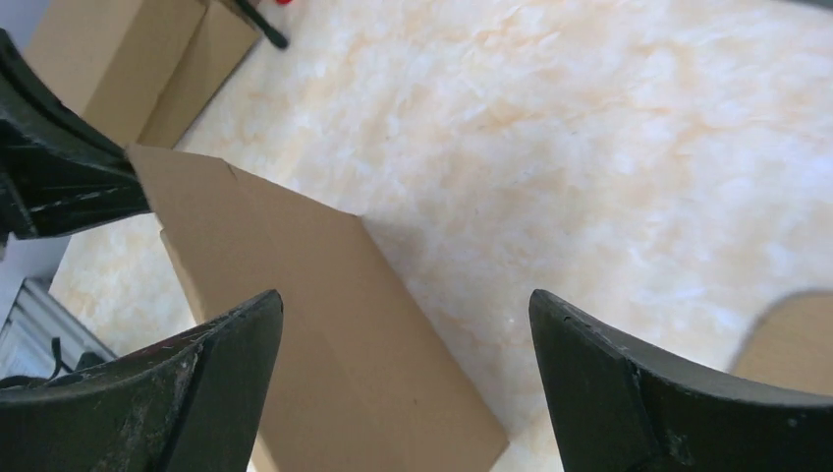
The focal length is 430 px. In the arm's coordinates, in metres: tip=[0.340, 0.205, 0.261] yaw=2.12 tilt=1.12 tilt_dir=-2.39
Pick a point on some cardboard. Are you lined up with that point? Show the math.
Cardboard: at (374, 407)
Where the gripper would land if it went straight down: (517, 317)
Offset right in the picture ≈ -0.054 m
Offset up in the picture ≈ -0.054 m
Picture right, in the arm's axes = (cos(yaw), sin(yaw)) = (cos(2.12), sin(2.12)) = (-0.522, 0.853)
Picture up, in the arm's axes = (-sin(yaw), cos(yaw)) = (-0.853, -0.522)
Move = offset right × picture right + offset up × picture up = -0.054 × (-0.522, 0.853) + (-0.054) × (-0.853, -0.522) = (0.074, -0.018) m
New position = tip + move = (0.340, 0.205) + (0.074, -0.018) = (0.414, 0.187) m
Distance to move = √(0.074² + (-0.018)²) = 0.076 m
Lined up (within 0.02 m)? 0.076 ≥ 0.02, so no
